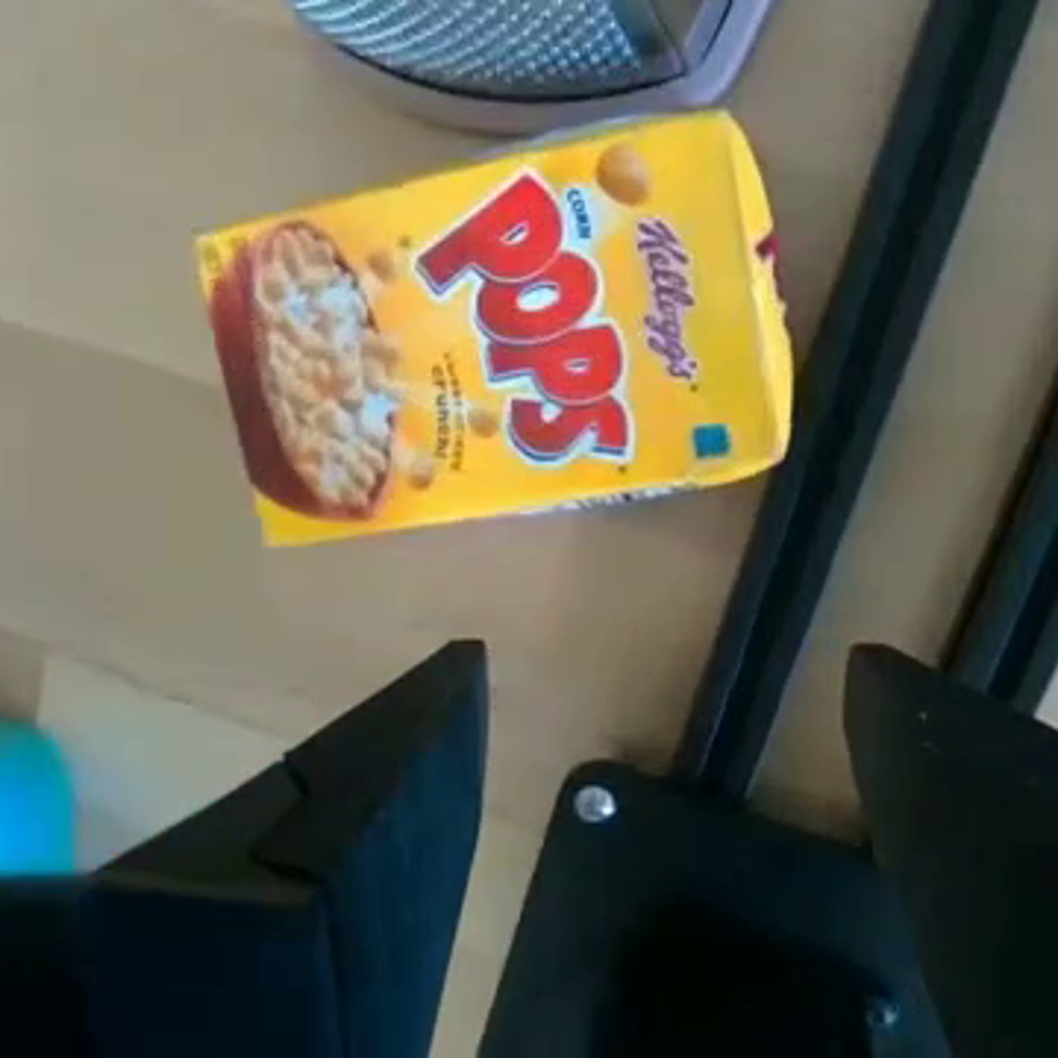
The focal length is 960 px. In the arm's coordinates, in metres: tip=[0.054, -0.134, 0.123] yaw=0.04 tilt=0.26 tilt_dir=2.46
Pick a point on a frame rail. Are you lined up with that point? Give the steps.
Frame rail: pixel (844, 504)
Going straight down, the gripper lands at: (734, 493)
Gap right in the picture: about 0.026 m
Gap up in the picture: about 0.001 m
Picture right, in the arm's axes = (cos(yaw), sin(yaw)) = (cos(0.04), sin(0.04)) = (0.999, 0.040)
Picture up, in the arm's axes = (-sin(yaw), cos(yaw)) = (-0.040, 0.999)
Move = gap right * picture right + gap up * picture up = 0.026 * (0.999, 0.040) + 0.001 * (-0.040, 0.999) = (0.026, 0.002) m
Target = tip + move = (0.054, -0.134) + (0.026, 0.002) = (0.080, -0.132) m
Distance to move = sqrt(0.026^2 + 0.002^2) = 0.026 m
Lined up (within 0.02 m)? 0.026 >= 0.02, so no
